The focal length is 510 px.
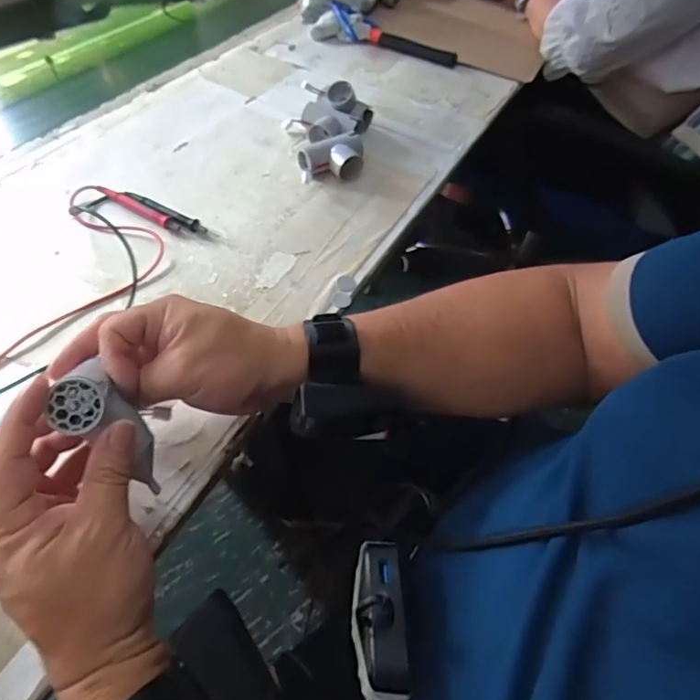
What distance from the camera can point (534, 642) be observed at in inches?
10.57

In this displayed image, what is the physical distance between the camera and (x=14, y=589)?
256mm

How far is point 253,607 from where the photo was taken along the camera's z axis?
1012mm

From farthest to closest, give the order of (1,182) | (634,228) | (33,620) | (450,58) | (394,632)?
(634,228) → (450,58) → (1,182) → (394,632) → (33,620)

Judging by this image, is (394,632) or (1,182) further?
(1,182)

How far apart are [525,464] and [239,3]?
41.73 inches

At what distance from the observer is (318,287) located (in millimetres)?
484

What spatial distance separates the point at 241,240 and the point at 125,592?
337mm

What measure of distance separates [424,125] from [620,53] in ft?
1.19

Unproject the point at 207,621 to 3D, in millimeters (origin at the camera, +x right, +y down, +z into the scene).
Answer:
(-77, 141, 289)

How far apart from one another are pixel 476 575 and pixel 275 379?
160 millimetres

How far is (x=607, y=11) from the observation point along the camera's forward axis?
72.5 centimetres

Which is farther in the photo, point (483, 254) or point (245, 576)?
point (483, 254)

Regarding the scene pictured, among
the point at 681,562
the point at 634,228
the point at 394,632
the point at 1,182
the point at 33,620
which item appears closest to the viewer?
the point at 681,562

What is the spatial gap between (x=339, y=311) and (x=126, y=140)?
0.37 m

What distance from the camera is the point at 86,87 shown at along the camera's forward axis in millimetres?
671

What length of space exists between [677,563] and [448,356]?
0.17 m

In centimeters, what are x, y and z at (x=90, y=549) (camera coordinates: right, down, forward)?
(-13.2, 9.9, 26.6)

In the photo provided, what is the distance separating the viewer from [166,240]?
497 mm

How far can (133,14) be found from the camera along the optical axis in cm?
83.0

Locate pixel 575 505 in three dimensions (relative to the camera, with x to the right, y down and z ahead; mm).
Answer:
(112, 76, 284)

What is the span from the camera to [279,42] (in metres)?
0.77

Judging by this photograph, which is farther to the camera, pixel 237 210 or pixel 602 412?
pixel 237 210
